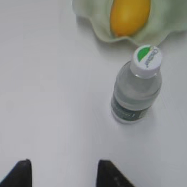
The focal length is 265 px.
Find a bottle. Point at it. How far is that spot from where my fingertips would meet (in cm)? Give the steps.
Where the fingertips would meet: pixel (62, 178), depth ~ 12.0 cm
Bottle: pixel (136, 86), depth ~ 32.6 cm
Forward = object depth - fingertip depth = 32.6 - 12.0 = 20.6 cm
Right of the fingertips ~ 9.5 cm
Down from the fingertips ~ -5.9 cm
Distance = sqrt(forward**2 + right**2 + down**2) = sqrt(20.6**2 + 9.5**2 + (-5.9)**2) = 23.4 cm
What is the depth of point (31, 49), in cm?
50.2
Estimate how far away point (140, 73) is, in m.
0.294
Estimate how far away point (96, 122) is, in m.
0.447
